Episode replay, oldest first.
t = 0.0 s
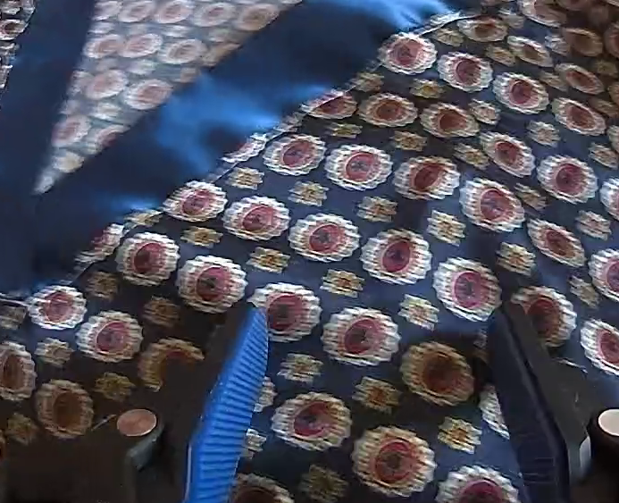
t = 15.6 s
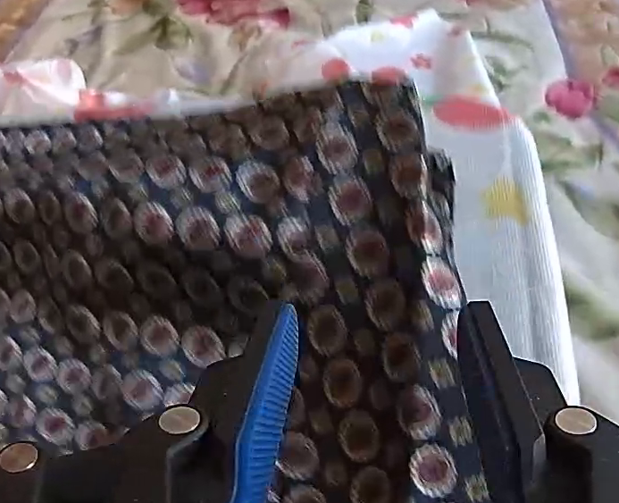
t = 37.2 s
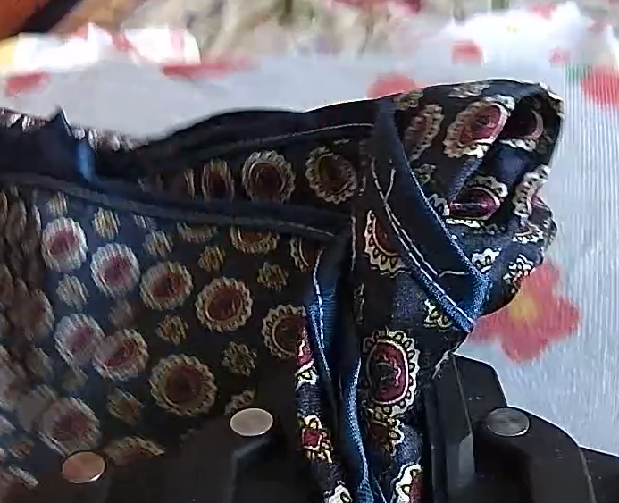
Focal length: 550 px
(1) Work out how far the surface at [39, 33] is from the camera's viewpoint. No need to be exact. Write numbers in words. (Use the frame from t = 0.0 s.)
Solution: twenty-two centimetres
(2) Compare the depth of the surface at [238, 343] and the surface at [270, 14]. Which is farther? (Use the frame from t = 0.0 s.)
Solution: the surface at [270, 14]
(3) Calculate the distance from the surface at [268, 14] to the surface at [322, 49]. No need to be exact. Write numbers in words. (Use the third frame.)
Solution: nineteen centimetres
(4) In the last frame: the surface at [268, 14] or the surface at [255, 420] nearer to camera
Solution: the surface at [255, 420]
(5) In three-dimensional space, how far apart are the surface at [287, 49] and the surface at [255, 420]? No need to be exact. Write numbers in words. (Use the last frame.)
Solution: eighty-seven centimetres
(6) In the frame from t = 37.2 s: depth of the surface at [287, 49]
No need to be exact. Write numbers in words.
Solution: eighty-eight centimetres
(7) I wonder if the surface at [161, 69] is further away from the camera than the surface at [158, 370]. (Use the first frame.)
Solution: yes
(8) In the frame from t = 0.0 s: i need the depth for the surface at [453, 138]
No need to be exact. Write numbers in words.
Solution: sixteen centimetres
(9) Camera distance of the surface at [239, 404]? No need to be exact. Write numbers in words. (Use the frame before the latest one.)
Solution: nine centimetres
